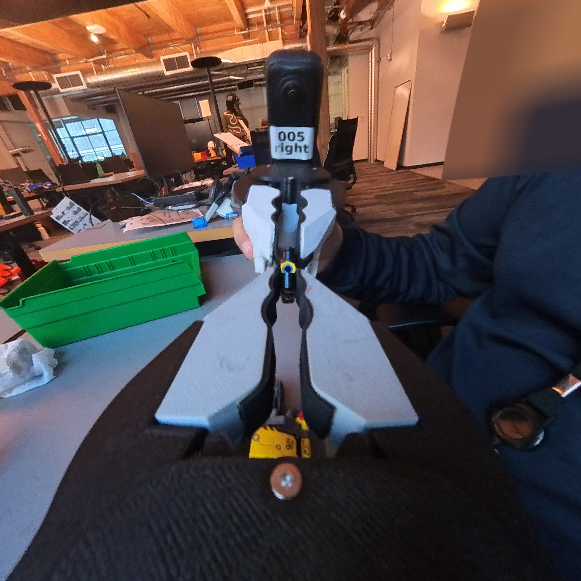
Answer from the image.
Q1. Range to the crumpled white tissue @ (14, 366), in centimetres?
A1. 37.6 centimetres

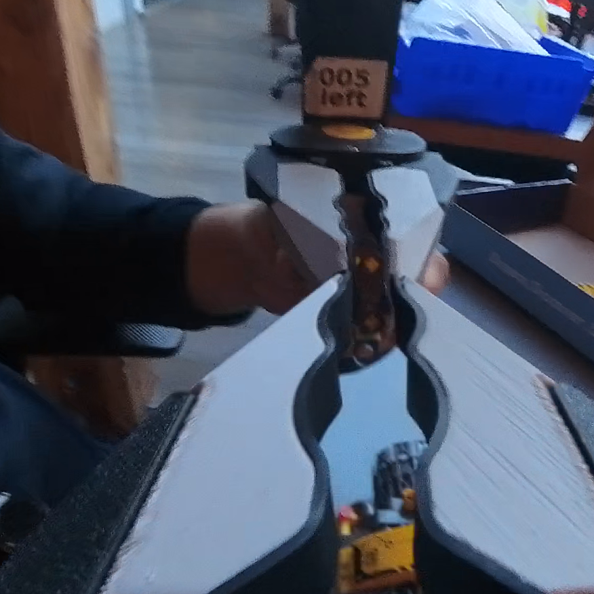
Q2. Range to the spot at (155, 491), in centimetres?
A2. 7.8 centimetres

